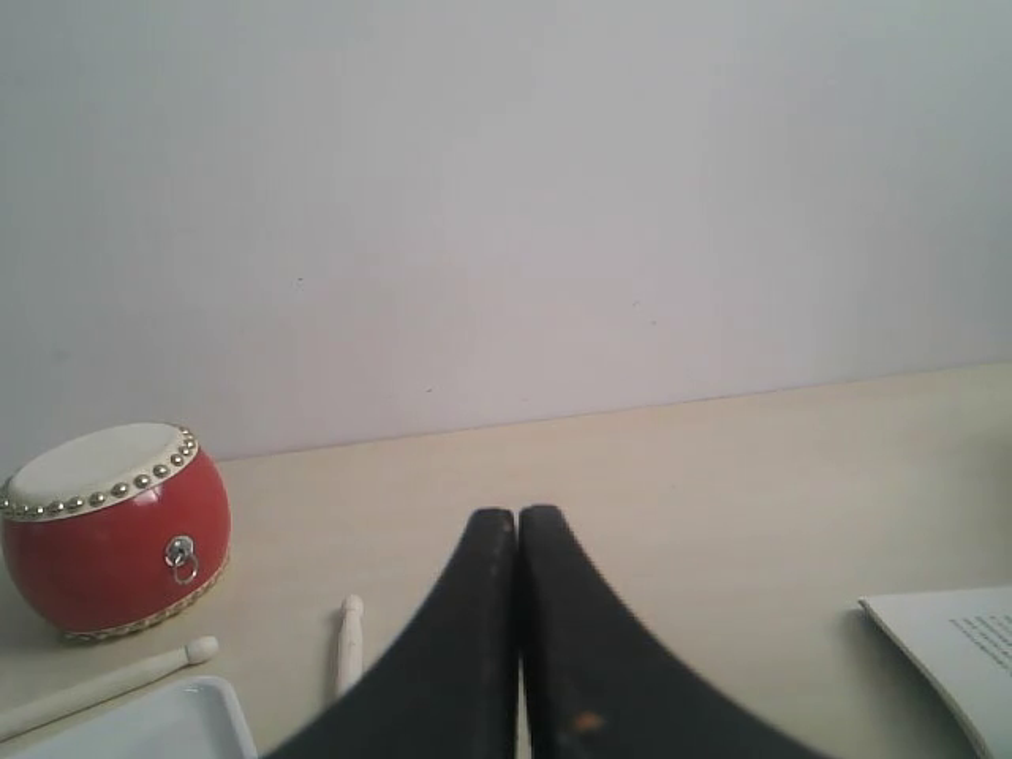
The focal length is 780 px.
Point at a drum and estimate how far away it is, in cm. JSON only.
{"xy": [117, 522], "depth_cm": 47.5}
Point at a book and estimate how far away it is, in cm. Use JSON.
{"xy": [954, 633], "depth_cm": 39.4}
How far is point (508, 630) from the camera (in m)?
0.09
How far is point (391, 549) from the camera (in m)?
0.55
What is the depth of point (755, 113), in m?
0.61
